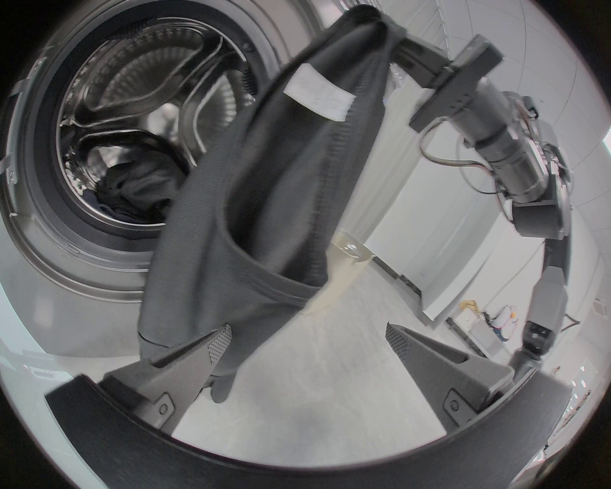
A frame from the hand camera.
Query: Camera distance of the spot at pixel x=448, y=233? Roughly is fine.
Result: 69 inches
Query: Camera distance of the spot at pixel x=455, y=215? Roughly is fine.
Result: 66 inches
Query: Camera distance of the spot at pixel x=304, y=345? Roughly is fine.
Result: 22 inches
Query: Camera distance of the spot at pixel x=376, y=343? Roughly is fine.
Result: 30 inches
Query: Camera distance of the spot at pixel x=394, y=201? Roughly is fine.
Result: 85 inches
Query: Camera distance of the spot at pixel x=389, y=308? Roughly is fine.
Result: 49 inches
